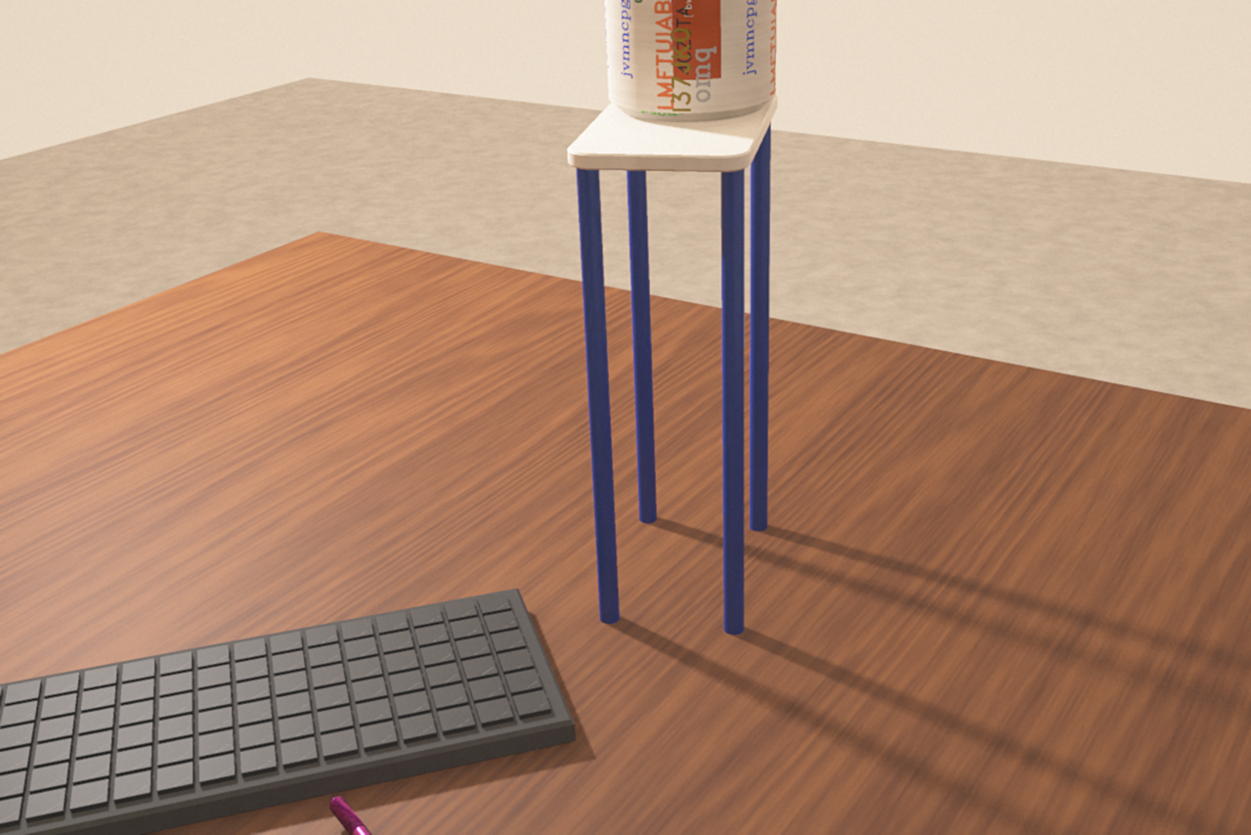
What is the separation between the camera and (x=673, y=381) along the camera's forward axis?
3.514ft

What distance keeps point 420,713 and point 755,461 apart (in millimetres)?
269

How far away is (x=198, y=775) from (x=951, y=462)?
0.529 m

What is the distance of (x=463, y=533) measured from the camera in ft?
2.852

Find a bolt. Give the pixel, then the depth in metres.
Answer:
(348,817), 0.616 metres

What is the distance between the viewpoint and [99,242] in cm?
420.5

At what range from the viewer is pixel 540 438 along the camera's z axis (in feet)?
3.244

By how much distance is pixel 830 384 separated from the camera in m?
1.055

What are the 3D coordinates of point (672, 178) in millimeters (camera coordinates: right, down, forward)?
(160, -807, 4625)

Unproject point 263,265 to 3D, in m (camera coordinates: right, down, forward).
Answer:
(-0.361, -0.152, 1.365)

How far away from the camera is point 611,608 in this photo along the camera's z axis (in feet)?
2.516

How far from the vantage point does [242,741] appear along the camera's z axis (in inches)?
26.05

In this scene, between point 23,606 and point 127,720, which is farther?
point 23,606

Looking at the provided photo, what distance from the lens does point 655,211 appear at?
14.067 feet

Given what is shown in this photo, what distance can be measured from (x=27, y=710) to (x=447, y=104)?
209.98 inches

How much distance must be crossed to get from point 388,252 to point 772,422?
0.549 m

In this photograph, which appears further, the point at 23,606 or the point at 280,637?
the point at 23,606

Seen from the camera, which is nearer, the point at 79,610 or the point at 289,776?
the point at 289,776
